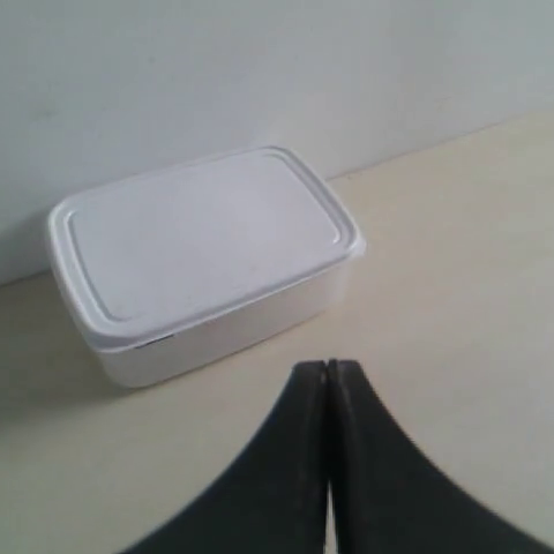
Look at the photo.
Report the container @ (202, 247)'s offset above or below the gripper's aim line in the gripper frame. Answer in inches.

Move the gripper 2.1in down.

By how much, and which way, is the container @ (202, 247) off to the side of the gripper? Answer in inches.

About 3.1in to the left, I think.

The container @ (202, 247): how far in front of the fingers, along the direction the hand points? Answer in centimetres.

About 24.1cm, forward only.

